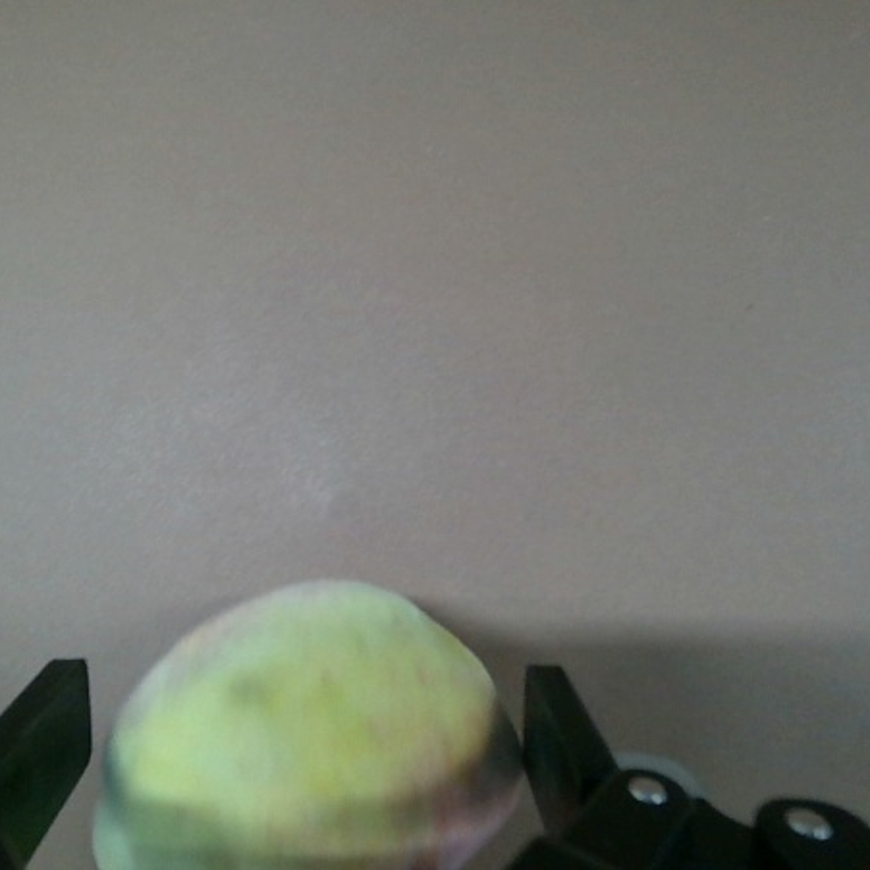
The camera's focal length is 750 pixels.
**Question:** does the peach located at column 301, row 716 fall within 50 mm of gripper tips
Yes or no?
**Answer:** yes

